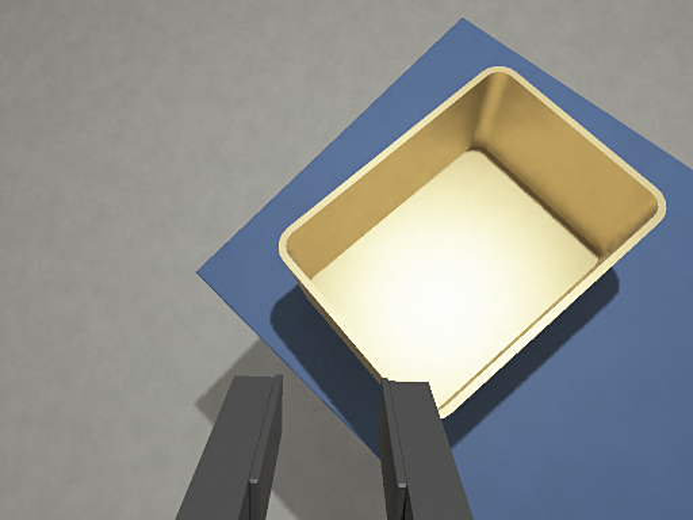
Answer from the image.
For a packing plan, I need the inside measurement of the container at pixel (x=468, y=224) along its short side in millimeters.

215

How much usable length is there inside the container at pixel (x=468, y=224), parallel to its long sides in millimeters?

297

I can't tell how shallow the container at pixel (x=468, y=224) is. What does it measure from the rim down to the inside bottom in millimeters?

152

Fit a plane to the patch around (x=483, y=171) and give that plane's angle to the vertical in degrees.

90

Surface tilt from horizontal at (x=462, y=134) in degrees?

90

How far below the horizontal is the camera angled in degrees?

71

